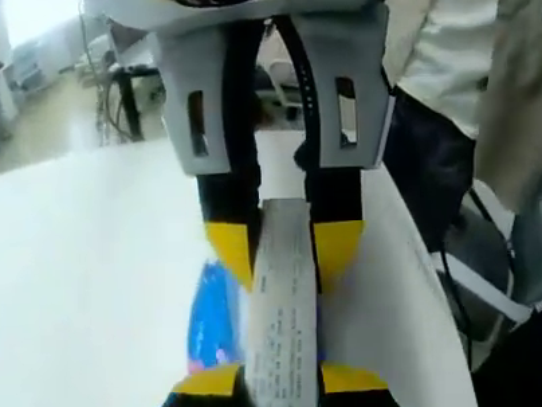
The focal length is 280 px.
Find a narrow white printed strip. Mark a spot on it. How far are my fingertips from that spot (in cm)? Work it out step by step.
Where the fingertips would meet: at (274, 348), depth ≈ 12.4 cm
Narrow white printed strip: at (283, 301), depth ≈ 11.9 cm
Forward = object depth − fingertip depth = 11.9 − 12.4 = -0.5 cm
Right of the fingertips ≈ 0.4 cm
Down from the fingertips ≈ -2.4 cm
Total distance = √(forward² + right² + down²) = √((-0.5)² + 0.4² + (-2.4)²) = 2.5 cm
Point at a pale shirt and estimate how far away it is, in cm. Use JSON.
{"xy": [447, 70], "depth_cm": 33.1}
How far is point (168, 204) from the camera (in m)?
0.317
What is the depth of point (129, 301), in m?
0.240
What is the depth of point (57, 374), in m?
0.184
